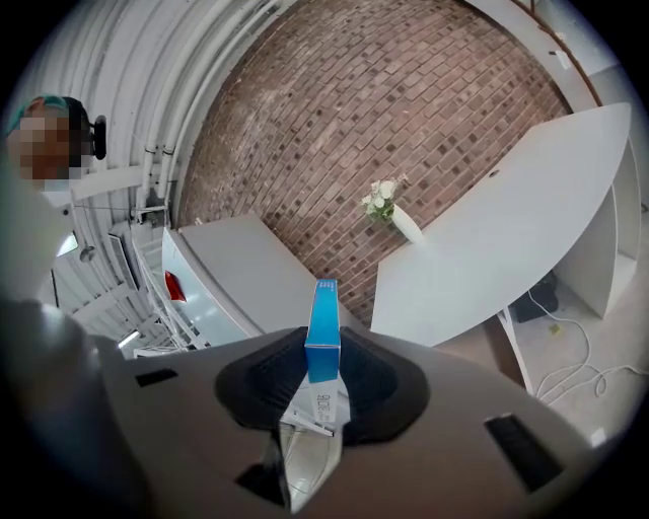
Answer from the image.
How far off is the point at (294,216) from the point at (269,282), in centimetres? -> 42.9 cm
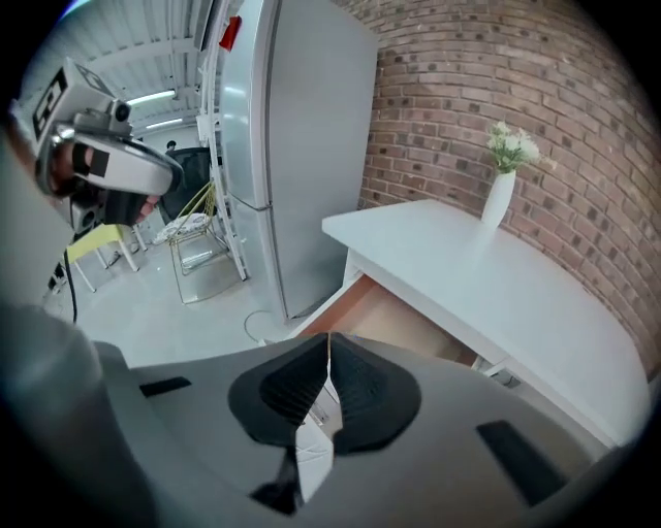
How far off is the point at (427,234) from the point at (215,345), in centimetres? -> 115.0 cm
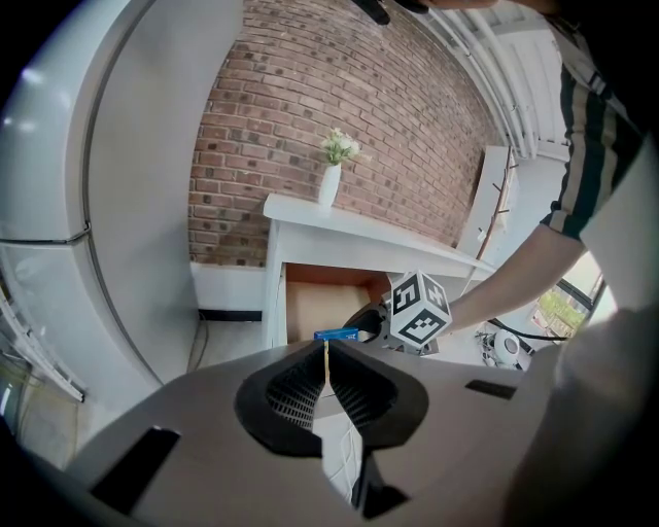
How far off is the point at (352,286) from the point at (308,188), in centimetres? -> 51.6 cm
